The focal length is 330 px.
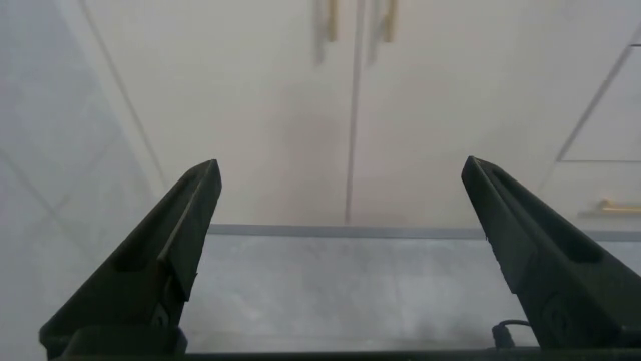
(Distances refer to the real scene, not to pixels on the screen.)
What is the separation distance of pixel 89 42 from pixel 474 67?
59.2 cm

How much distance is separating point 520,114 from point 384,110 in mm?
230

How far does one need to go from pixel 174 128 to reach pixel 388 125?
1.276 ft

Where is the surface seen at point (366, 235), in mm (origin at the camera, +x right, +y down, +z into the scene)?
(125, 138, 870)

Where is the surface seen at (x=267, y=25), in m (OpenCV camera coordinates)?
(-0.073, -0.227, 0.475)

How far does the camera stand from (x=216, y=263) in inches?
32.83

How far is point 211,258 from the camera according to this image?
84.5cm

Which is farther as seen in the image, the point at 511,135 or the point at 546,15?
the point at 511,135

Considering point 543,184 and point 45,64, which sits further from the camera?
point 543,184

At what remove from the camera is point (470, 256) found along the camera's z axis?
2.760 ft

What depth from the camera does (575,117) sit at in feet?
1.812

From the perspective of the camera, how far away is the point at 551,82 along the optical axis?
512mm

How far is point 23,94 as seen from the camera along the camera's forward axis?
0.419 metres

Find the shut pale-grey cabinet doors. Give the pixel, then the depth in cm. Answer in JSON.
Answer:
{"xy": [250, 120], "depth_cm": 58.6}

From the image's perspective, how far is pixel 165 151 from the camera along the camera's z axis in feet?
2.124

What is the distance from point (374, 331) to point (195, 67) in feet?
2.075

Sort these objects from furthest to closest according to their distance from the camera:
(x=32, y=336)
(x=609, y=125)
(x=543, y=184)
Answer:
(x=543, y=184) > (x=609, y=125) > (x=32, y=336)

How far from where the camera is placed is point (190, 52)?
510 mm
